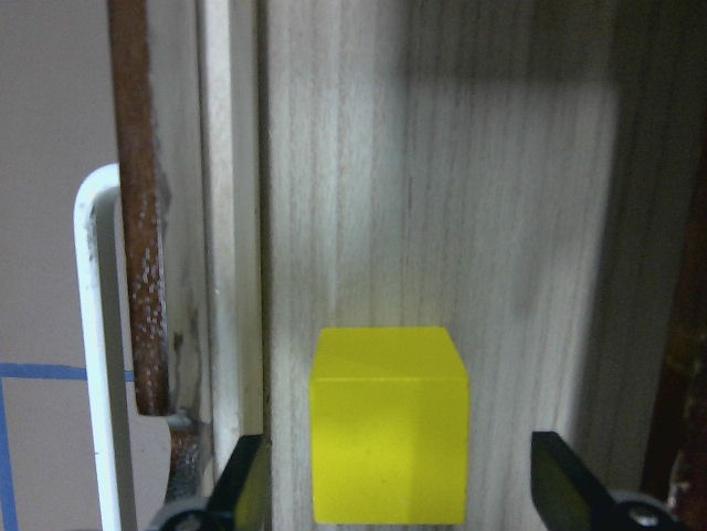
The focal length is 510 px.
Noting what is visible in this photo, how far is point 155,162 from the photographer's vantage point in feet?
0.395

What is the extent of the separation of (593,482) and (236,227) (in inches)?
4.67

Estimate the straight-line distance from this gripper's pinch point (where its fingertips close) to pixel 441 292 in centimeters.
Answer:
6.4

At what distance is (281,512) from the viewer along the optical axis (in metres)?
0.218

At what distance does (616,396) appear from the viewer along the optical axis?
0.206m

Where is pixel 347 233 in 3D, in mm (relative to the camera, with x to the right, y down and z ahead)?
(-3, -13, 192)

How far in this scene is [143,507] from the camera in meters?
0.355

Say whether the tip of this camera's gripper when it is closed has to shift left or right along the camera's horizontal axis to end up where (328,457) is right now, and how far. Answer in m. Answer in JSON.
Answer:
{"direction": "left", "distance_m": 0.021}

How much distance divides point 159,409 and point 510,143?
145 mm

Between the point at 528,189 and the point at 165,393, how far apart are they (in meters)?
0.140

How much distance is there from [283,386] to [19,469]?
0.262 m

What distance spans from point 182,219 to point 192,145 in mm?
21

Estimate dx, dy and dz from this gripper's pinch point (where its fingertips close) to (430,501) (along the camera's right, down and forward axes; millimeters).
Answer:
(11, 16, 1)

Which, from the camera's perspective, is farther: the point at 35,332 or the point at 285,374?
the point at 35,332

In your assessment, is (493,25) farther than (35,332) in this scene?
No

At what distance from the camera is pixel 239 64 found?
15.5 cm

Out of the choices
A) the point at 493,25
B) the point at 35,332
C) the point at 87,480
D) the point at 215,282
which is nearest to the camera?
the point at 215,282

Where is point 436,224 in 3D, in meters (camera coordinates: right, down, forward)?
(0.030, -0.016, 0.192)

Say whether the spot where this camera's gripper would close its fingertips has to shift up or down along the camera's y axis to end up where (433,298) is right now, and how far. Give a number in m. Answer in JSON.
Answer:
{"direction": "up", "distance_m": 0.046}

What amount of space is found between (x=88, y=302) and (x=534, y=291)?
0.158m

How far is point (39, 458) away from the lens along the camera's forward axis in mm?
346

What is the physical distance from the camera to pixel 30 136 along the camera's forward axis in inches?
11.92

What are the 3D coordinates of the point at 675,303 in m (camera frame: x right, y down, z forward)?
(0.074, 0.008, 0.119)

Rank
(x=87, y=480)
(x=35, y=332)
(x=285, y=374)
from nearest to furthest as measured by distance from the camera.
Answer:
(x=285, y=374), (x=35, y=332), (x=87, y=480)

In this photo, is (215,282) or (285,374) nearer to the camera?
(215,282)

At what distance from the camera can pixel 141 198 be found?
12.1 cm

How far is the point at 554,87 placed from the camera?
18.2 centimetres
